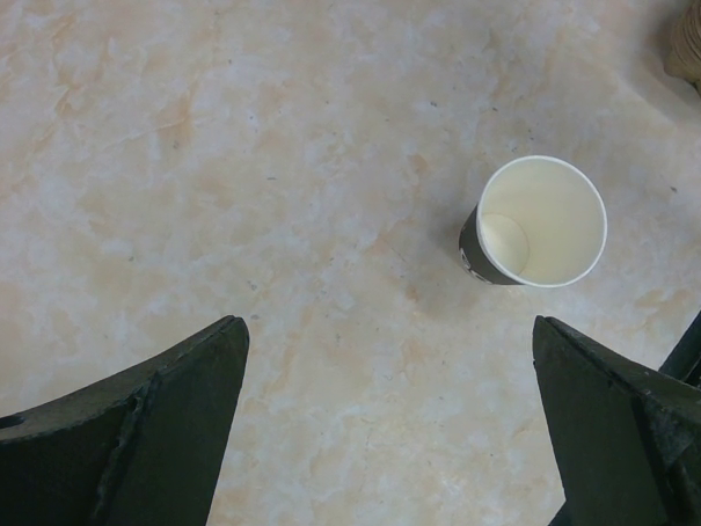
Depth of point <236, 386> from the viewer?
About 14.4 centimeters.
I want to know how far point <399, 53> is from the camera.
Maybe 45.0 centimeters.
Is point <694, 15> set back farther from the camera than point <509, 37>? Write 1 for yes and 0 for no.
0
